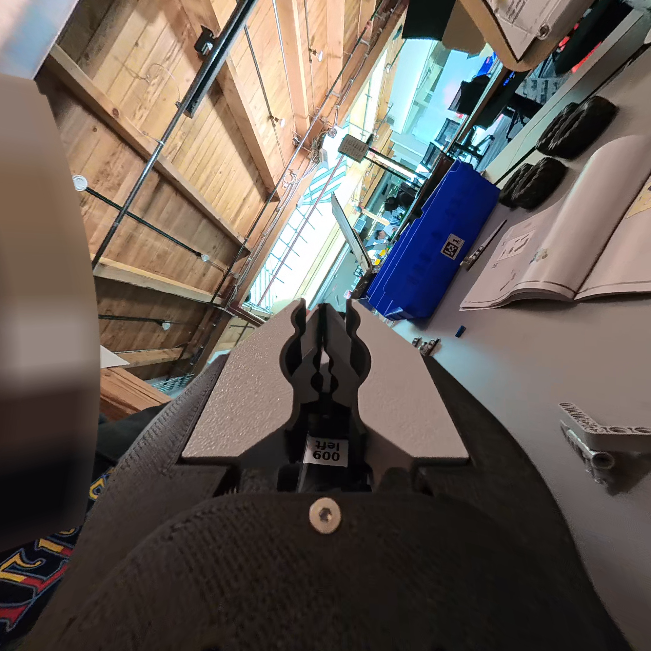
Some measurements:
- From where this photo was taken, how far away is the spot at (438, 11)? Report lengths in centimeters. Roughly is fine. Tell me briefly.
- The distance from the camera to the spot at (438, 11) is 141 cm.
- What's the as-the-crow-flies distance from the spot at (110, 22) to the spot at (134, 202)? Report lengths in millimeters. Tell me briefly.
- A string stretched from the spot at (110, 22) to the spot at (134, 202) would measure 1424 mm.
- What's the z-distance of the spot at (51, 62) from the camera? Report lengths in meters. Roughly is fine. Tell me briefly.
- Relative to the camera, the spot at (51, 62) sits at a depth of 1.80 m.
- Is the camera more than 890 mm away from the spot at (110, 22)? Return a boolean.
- True
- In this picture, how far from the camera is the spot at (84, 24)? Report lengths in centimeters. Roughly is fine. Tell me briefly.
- The camera is separated from the spot at (84, 24) by 193 cm.
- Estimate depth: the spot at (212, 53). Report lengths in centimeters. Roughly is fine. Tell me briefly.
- The distance between the lens and the spot at (212, 53) is 244 cm.
